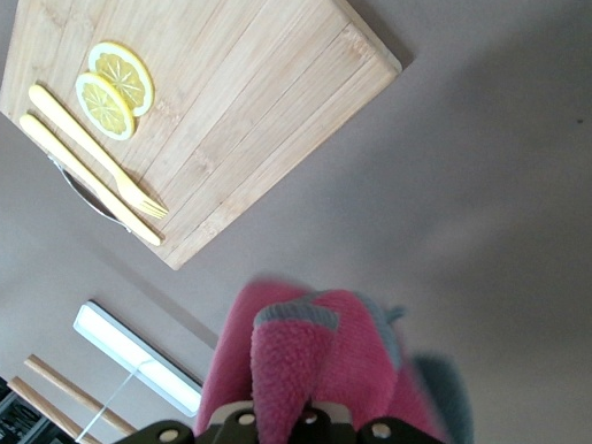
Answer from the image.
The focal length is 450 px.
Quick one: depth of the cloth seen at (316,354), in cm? About 13.2 centimeters
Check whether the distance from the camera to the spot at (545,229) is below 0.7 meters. Yes
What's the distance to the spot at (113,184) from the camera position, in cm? About 44.2 centimeters
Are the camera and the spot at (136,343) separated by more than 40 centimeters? Yes
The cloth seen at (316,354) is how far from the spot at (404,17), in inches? About 8.1 inches
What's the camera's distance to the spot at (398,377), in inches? About 6.3 inches
